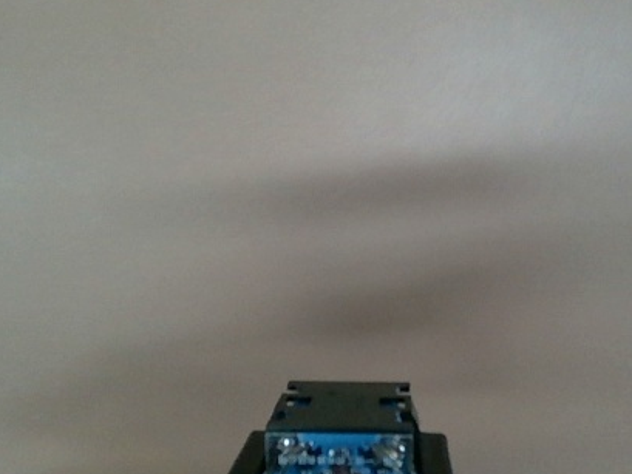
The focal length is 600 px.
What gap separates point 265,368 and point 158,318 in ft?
0.28

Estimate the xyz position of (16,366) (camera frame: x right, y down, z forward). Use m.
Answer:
(-0.222, 0.097, 0.472)

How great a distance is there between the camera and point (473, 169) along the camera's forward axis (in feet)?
1.24

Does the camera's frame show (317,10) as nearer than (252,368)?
Yes

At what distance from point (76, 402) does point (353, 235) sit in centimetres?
24.8

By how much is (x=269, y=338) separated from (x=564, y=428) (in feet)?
0.71

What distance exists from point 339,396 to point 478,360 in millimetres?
273

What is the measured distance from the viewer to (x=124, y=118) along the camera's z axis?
42.0 cm

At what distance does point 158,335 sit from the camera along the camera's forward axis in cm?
44.4

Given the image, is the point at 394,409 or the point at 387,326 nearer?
the point at 394,409

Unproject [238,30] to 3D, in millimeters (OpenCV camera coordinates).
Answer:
(-48, -132, 394)

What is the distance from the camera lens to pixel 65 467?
0.48 meters

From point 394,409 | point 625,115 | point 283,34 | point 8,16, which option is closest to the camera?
point 394,409

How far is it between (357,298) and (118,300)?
17.3cm

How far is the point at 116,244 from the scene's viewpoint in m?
0.44

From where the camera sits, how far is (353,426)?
0.439 ft

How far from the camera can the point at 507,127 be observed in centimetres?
36.8

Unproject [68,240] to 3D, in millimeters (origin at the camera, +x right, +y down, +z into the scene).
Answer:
(-173, 3, 444)

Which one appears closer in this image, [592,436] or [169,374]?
[592,436]

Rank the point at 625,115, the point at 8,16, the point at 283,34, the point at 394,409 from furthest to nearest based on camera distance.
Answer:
the point at 8,16 > the point at 283,34 > the point at 625,115 > the point at 394,409

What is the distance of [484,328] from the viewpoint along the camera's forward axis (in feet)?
1.29

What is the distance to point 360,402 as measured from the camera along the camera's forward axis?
14.7 centimetres

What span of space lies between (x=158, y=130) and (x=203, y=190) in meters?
0.05
